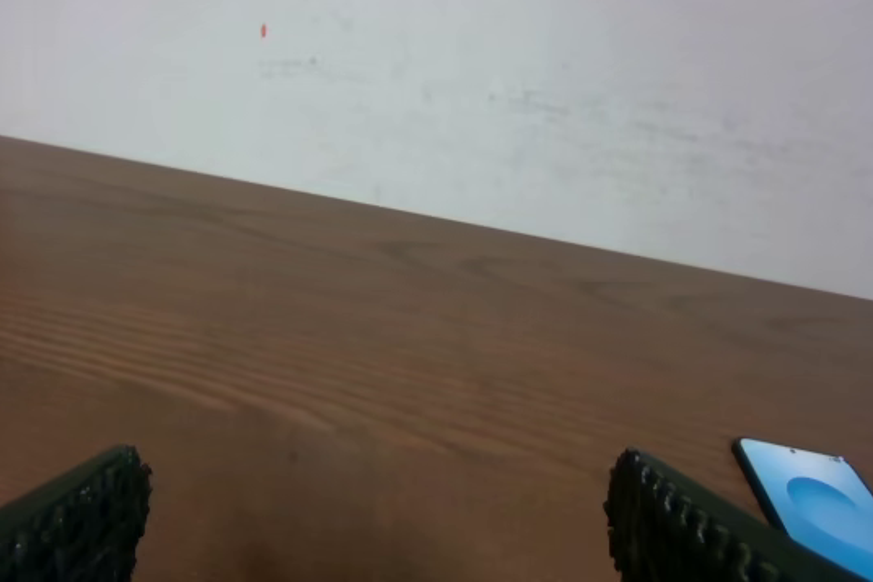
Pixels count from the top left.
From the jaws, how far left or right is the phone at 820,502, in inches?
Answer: Around 10.4 in right.
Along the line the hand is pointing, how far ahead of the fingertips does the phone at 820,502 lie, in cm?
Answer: Approx. 15.8 cm.
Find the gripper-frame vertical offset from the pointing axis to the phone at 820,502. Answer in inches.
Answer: Shift 7.3 in down.
